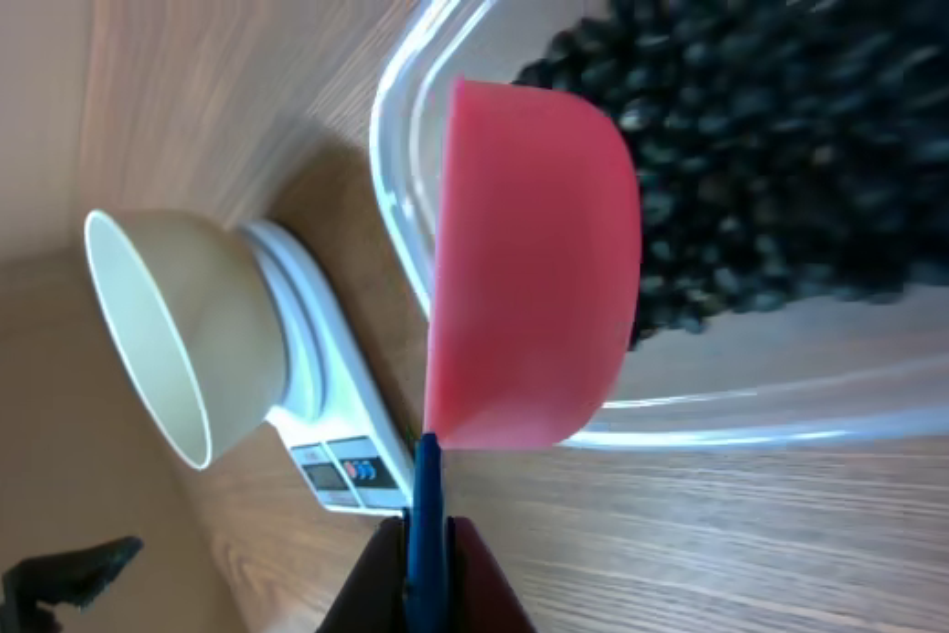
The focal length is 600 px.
Lining my fingers up with the scale at (328,418) takes a sideways move of 6.8 centimeters to the left.
Along the tool axis, the scale at (328,418) sits beyond the tool tip by 25.7 centimeters.
